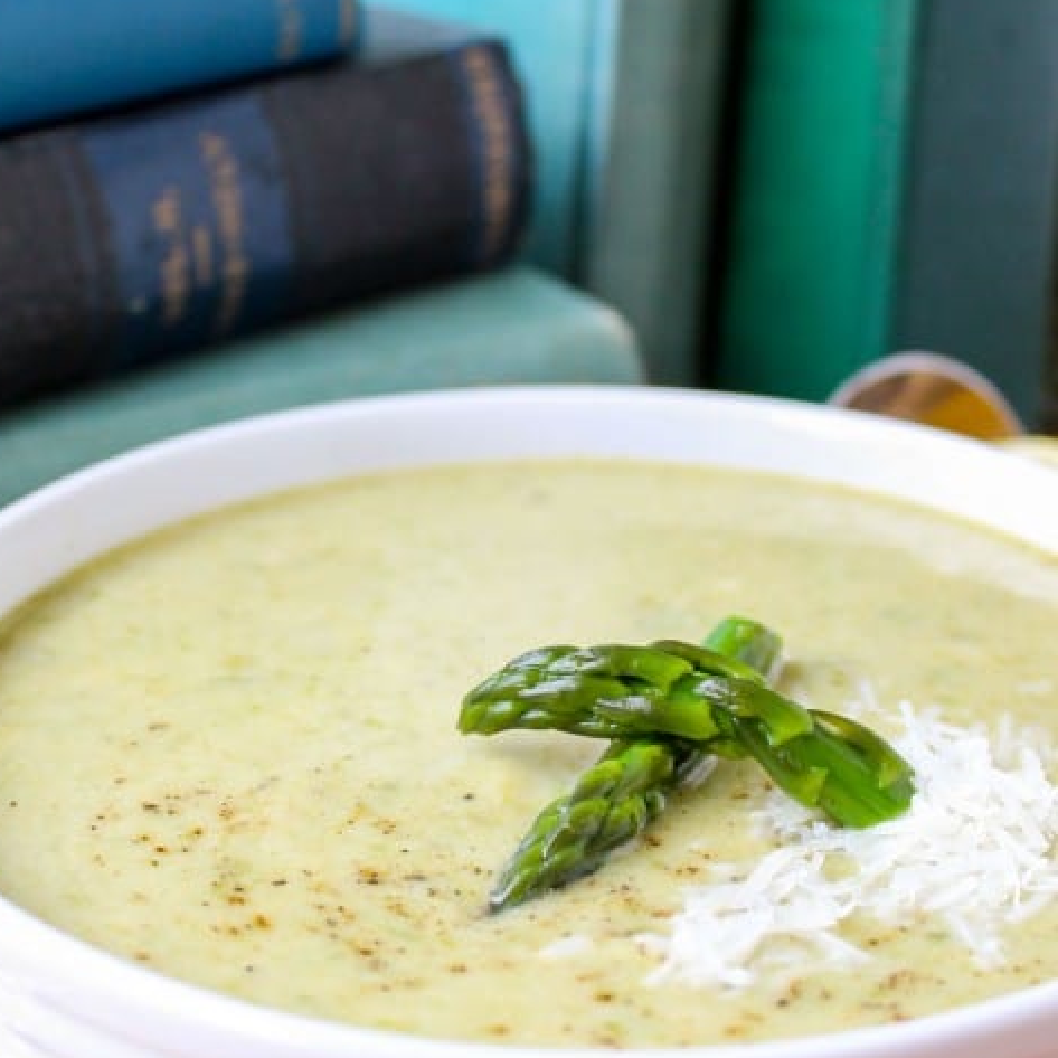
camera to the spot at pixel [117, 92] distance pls That's 57.7 cm.
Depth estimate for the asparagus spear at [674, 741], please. I'd estimate 43.7 cm.
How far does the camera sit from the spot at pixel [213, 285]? That's 58.0 cm.
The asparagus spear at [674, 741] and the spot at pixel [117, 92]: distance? About 18.8 cm.
